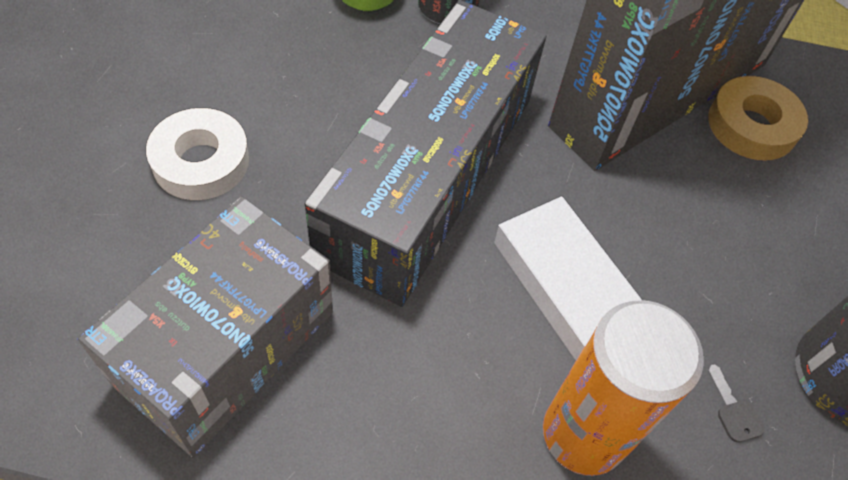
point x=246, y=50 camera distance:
25.1 inches.
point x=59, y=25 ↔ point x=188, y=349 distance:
14.4 inches.
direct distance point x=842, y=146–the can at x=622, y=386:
15.3 inches.
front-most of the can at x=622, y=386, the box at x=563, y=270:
The can.
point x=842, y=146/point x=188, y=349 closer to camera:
Point x=188, y=349.
